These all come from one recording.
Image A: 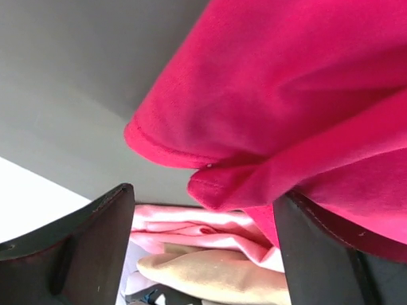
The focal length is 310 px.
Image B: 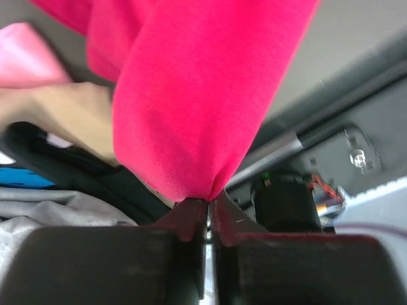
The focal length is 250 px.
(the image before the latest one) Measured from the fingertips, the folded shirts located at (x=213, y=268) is 11 centimeters away.
